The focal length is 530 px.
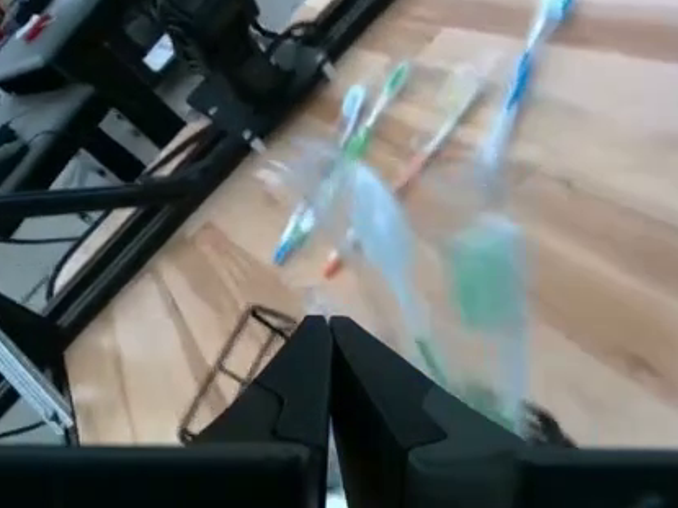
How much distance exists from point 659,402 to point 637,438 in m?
0.018

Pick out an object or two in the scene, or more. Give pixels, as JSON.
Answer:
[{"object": "clear toothbrush pack", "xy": [409, 278]}]

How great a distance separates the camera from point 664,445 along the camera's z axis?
0.238m

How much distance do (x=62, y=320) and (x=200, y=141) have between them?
0.252m

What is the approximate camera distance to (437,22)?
0.501 m

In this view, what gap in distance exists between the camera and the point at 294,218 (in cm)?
44.5

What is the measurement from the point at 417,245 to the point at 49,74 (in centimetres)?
82.4

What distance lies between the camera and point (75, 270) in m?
0.618

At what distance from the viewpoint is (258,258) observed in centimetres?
45.1

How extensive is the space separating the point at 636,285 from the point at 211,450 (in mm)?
288

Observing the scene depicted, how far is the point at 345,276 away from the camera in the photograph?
38.5cm

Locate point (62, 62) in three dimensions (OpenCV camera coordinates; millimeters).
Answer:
(-462, -321, 831)

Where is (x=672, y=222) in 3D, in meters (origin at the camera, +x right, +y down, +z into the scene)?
(0.167, -0.016, 0.287)

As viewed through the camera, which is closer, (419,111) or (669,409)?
(669,409)

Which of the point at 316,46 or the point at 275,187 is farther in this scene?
the point at 316,46

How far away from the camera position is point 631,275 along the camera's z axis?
28.3 cm

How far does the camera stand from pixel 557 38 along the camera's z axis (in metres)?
0.404

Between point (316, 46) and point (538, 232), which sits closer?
point (538, 232)
